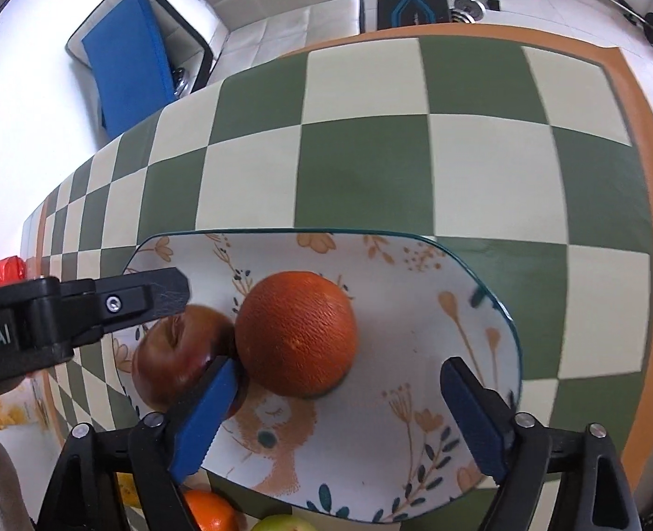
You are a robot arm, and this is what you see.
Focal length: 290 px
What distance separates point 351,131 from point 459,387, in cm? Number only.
14.5
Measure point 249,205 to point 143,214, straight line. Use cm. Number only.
11.9
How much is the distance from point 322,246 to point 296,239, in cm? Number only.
1.3
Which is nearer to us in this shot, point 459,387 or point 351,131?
point 459,387
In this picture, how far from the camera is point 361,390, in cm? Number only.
13.7
